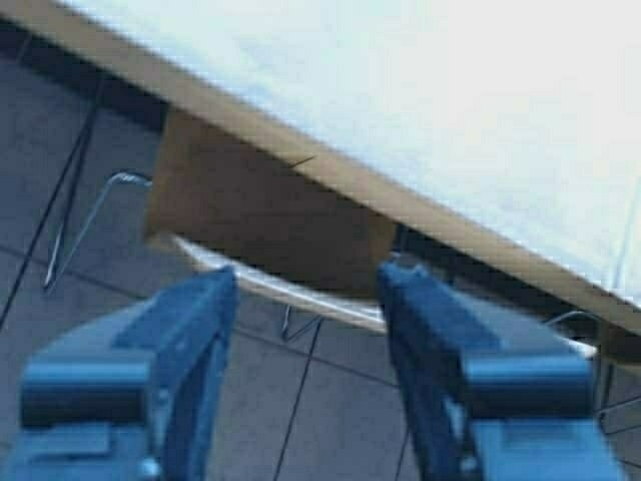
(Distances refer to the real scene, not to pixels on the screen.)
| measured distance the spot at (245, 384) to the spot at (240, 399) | 2.7 centimetres |
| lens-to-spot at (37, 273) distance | 100.2 centimetres |
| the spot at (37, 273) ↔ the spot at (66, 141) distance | 20.8 centimetres |
